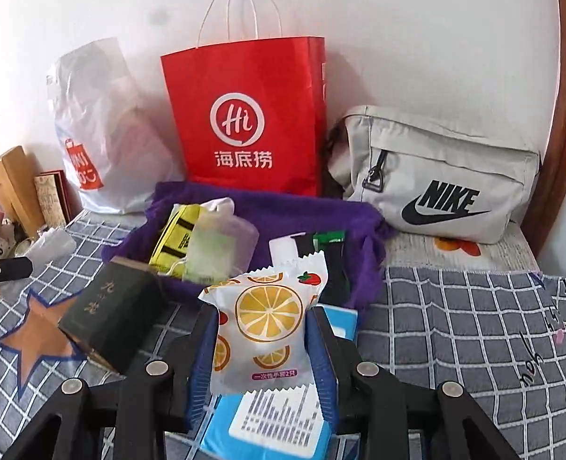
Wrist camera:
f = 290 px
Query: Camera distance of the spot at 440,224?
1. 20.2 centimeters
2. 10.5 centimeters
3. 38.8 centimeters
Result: 3
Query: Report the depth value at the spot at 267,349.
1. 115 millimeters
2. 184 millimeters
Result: 1
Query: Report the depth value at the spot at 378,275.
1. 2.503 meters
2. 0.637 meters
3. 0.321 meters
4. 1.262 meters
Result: 3
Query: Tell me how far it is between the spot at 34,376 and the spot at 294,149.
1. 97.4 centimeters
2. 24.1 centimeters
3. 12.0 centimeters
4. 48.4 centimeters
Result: 4
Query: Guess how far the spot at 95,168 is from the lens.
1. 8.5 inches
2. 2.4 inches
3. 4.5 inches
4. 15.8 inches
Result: 4
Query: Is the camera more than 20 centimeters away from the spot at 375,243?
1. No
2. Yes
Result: 2
